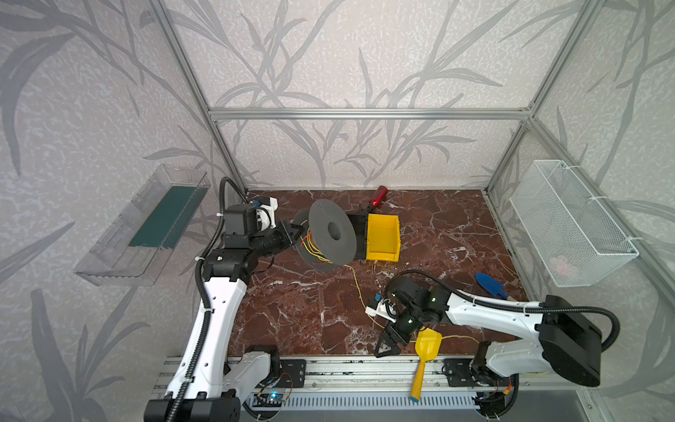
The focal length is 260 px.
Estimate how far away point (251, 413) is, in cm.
69.0
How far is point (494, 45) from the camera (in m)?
0.817
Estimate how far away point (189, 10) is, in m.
0.736
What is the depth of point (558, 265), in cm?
74.7
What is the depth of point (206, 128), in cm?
98.1
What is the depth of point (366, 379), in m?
0.746
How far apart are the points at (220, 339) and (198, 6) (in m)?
0.876
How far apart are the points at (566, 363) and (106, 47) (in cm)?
113.0
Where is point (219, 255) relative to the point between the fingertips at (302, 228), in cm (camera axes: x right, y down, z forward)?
-10.8, 3.5, -23.8
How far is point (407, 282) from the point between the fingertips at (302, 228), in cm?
31.8
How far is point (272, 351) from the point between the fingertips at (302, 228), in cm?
32.1
